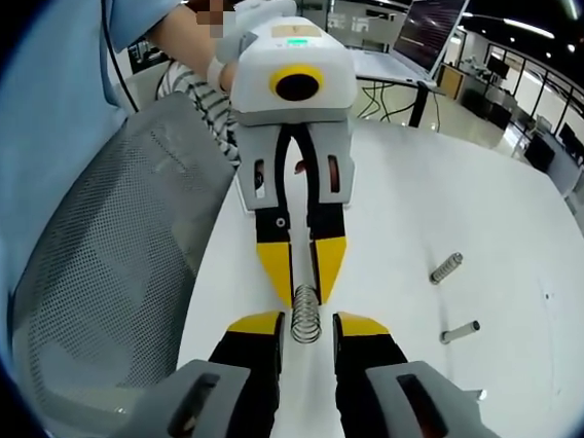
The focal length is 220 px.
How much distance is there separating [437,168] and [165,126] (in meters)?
0.487

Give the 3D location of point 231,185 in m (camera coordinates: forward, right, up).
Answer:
(0.334, -0.096, 0.053)

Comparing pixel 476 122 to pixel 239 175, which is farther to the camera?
pixel 476 122

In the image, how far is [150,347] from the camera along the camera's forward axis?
176mm

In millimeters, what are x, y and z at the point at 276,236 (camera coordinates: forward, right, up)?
(134, -10, -11)

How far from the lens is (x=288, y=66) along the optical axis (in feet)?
0.278

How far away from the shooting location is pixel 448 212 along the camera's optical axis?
0.292 meters

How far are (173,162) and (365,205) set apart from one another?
276 millimetres

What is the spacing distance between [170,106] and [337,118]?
24.5 centimetres

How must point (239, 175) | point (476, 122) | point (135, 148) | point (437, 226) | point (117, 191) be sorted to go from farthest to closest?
point (476, 122), point (437, 226), point (135, 148), point (117, 191), point (239, 175)

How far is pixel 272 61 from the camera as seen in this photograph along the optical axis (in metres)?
0.083

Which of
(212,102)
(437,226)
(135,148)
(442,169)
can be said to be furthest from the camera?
(212,102)

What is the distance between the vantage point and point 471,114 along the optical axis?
9.224ft

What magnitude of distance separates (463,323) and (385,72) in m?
0.477

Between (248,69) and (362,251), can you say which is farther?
(362,251)

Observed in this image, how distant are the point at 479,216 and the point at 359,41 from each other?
5.887 m

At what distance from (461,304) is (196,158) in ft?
1.356

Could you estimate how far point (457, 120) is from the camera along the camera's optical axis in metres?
2.435

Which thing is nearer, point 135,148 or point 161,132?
point 135,148

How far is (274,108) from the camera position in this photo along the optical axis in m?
0.117

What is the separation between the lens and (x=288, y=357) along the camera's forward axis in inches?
7.11

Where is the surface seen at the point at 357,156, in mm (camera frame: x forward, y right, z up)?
(380, 120, 116)

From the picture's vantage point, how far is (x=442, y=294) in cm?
20.9
